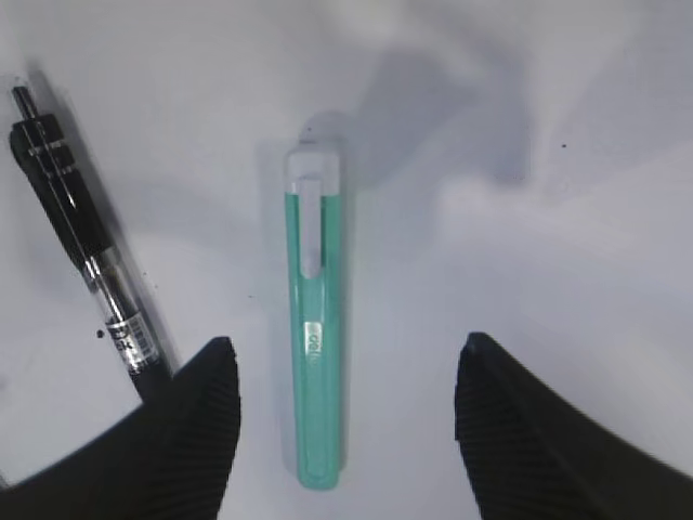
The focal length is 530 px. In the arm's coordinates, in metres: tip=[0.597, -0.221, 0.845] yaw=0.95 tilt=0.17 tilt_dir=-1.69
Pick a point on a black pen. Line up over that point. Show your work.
Black pen: at (41, 152)
Where the gripper would land: (362, 248)
Error right in the picture: about -0.091 m
Error up in the picture: about 0.028 m
Picture right, in the arm's axes = (cos(yaw), sin(yaw)) = (cos(0.95), sin(0.95)) = (0.582, 0.813)
Picture up, in the arm's axes = (-sin(yaw), cos(yaw)) = (-0.813, 0.582)
Move = error right * picture right + error up * picture up = -0.091 * (0.582, 0.813) + 0.028 * (-0.813, 0.582) = (-0.076, -0.058) m
New position = tip + move = (0.597, -0.221) + (-0.076, -0.058) = (0.521, -0.279) m
Distance to move = sqrt((-0.076)^2 + (-0.058)^2) = 0.096 m
Lined up to begin with (within 0.02 m)? 0.096 >= 0.02, so no
